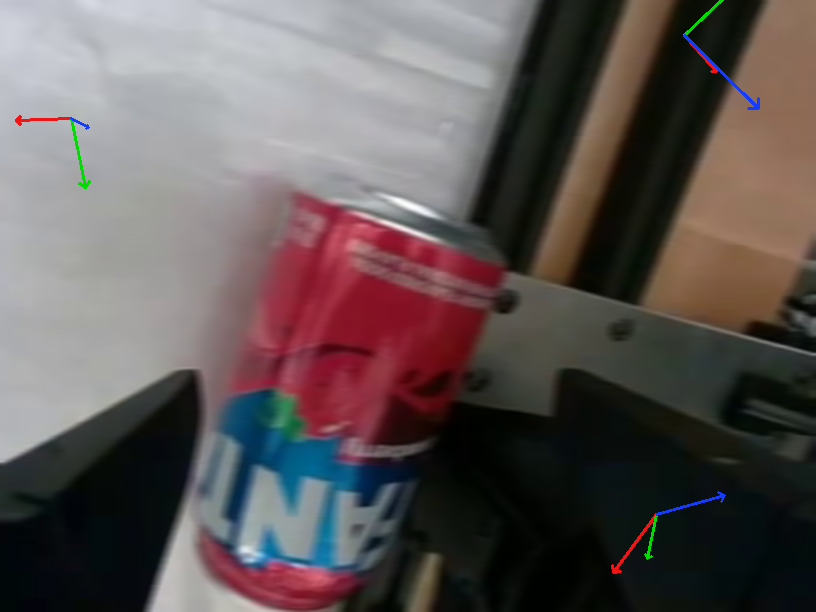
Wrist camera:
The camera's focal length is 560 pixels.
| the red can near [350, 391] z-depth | 0.133 metres. |
